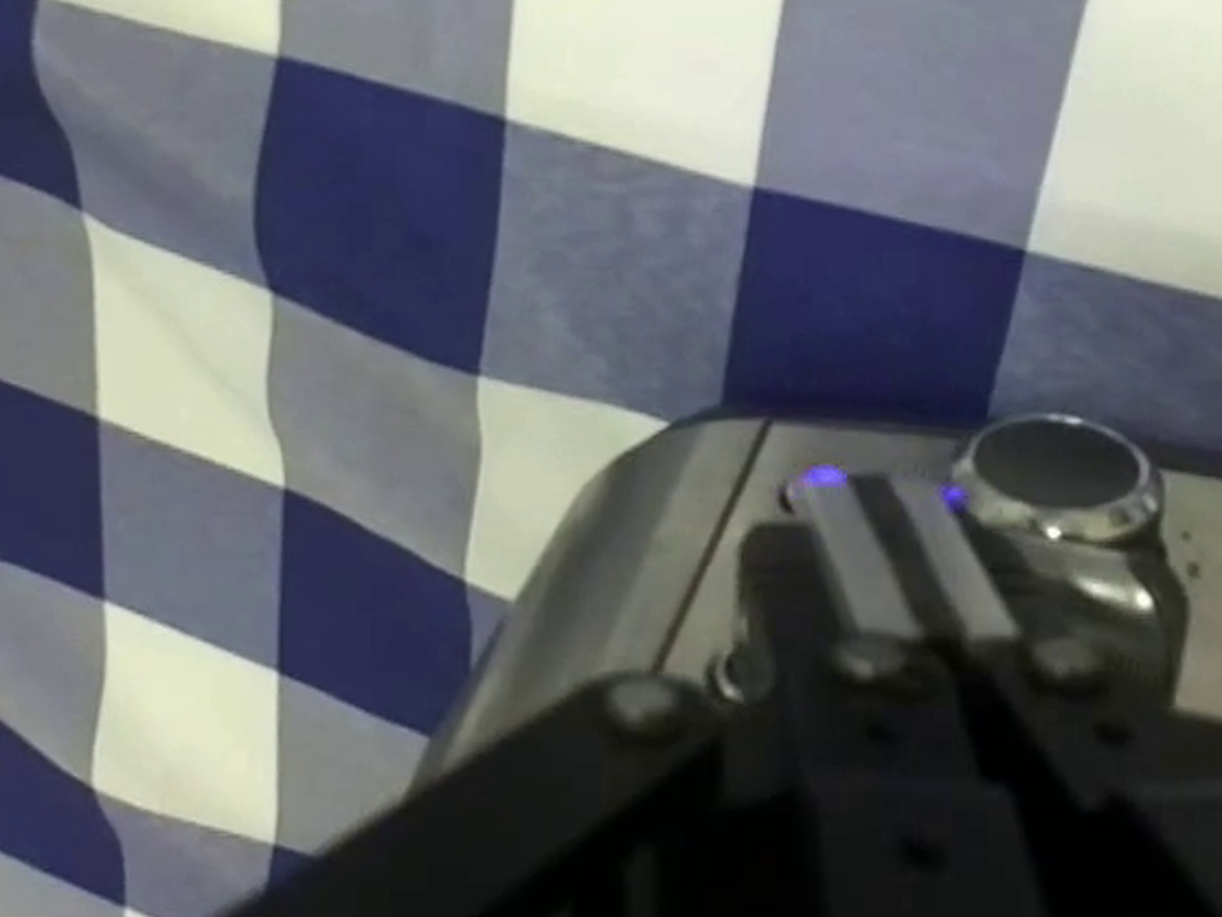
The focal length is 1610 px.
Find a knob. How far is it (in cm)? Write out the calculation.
Location: (1056, 470)
Edge pixels: (955, 465), (1160, 490)
Apparent size = √((1160 − 955)² + (490 − 465)²) = 207 px
Real size ≈ 2.5 cm
Depth = focal length × real size ÷ apparent size = 1610 × 2.5 ÷ 207 = 19.4 cm
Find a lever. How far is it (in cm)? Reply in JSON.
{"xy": [1117, 593], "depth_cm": 19.3}
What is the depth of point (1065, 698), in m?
0.124
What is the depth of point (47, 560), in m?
0.334
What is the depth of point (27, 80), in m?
0.285
